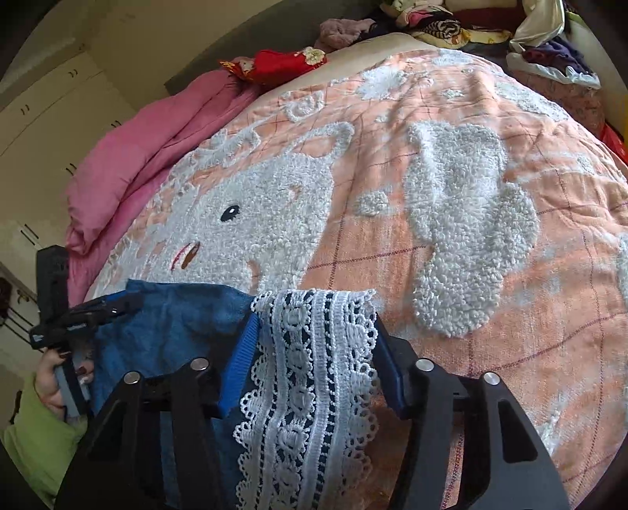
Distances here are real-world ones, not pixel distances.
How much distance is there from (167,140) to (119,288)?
56.3 centimetres

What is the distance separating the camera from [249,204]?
0.800 feet

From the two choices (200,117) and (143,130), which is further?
(200,117)

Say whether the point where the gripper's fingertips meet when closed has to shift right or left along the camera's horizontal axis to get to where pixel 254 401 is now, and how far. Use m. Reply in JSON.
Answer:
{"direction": "left", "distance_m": 0.029}

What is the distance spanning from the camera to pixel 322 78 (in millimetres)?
544

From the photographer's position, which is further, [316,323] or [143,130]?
[143,130]

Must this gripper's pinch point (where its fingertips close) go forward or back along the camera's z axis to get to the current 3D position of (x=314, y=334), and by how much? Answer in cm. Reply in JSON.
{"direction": "back", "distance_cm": 3.8}

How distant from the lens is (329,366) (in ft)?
0.28

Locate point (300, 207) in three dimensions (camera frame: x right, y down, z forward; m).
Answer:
(-0.008, -0.040, 0.186)

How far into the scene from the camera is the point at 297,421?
0.275 feet

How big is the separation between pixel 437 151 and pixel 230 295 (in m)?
0.17

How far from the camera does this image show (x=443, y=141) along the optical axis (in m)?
0.15

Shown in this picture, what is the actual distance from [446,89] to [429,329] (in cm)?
28.3

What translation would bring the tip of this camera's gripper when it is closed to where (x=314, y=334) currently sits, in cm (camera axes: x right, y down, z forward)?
(0.0, -0.7, -3.8)

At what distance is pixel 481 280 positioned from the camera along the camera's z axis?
3.73 inches

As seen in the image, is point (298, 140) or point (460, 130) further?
point (298, 140)

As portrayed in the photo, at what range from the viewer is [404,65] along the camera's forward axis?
12.86 inches

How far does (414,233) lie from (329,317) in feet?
0.24

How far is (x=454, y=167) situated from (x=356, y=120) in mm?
163

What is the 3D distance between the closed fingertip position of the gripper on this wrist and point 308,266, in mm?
37

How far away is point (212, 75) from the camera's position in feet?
2.62

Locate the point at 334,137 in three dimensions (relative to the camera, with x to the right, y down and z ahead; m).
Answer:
(0.026, -0.137, 0.248)

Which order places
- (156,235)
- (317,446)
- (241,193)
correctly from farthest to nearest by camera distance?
(156,235) → (241,193) → (317,446)

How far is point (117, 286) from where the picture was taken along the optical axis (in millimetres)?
347

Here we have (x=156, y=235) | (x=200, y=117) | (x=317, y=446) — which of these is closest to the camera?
(x=317, y=446)

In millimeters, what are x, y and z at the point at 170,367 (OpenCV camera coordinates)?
(-103, 79, 141)

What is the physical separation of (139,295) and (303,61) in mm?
986
